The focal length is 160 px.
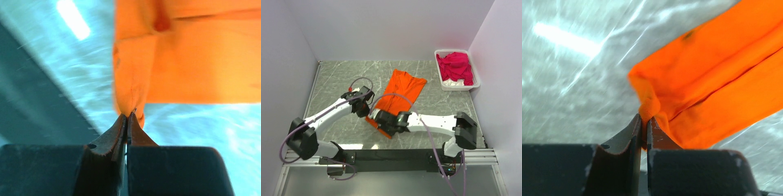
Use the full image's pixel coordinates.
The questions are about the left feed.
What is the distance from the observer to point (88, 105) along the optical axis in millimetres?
225

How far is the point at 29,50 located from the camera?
190 millimetres

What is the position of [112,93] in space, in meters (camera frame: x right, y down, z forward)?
(-0.029, -0.006, 0.219)

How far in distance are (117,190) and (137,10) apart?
0.175 meters

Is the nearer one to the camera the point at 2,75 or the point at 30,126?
the point at 2,75

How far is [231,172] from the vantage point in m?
0.299

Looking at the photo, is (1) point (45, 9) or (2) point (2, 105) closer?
(1) point (45, 9)

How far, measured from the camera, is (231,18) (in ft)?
0.608

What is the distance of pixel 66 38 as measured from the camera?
18.8cm

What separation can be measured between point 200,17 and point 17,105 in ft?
0.840

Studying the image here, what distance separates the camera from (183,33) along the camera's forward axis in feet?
0.622

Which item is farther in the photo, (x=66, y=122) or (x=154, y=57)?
(x=66, y=122)

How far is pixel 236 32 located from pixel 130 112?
0.163 m

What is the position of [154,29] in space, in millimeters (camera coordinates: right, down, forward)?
(24, -79, 188)

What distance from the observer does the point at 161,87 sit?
216mm

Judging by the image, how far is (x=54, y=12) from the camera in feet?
0.576

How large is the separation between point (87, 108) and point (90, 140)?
5.5 centimetres
